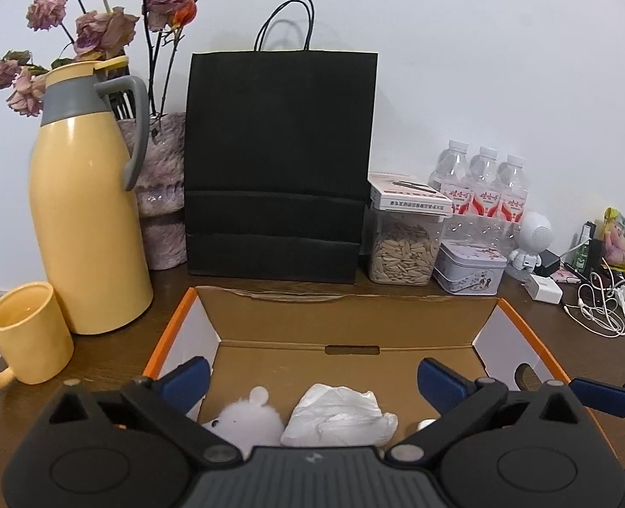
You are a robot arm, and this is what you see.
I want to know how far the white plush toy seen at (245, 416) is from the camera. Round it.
19 cm
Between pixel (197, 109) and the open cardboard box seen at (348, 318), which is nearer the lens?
The open cardboard box seen at (348, 318)
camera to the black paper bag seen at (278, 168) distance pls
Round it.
41 cm
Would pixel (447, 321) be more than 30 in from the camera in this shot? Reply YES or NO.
NO
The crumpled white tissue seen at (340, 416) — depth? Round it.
19 cm
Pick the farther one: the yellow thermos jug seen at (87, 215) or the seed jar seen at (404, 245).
The seed jar
